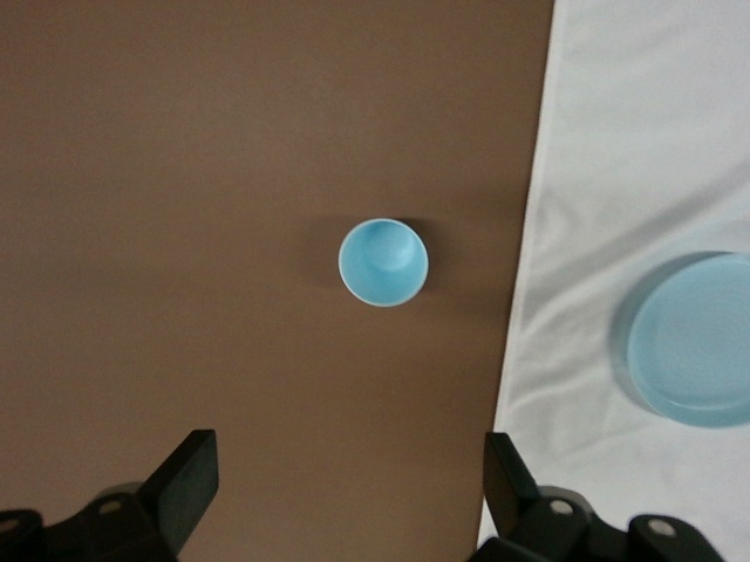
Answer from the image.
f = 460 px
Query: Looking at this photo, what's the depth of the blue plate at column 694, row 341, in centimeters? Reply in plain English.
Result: Relative to the camera, the blue plate at column 694, row 341 sits at a depth of 45.8 centimeters.
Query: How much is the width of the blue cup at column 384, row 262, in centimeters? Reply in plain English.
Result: For the blue cup at column 384, row 262, the width is 8.3 centimeters.
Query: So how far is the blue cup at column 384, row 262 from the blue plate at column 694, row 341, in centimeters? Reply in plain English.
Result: The blue plate at column 694, row 341 lies at a distance from the blue cup at column 384, row 262 of about 32.5 centimeters.
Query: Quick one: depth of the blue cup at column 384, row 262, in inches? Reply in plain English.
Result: Relative to the camera, the blue cup at column 384, row 262 sits at a depth of 17.8 inches.
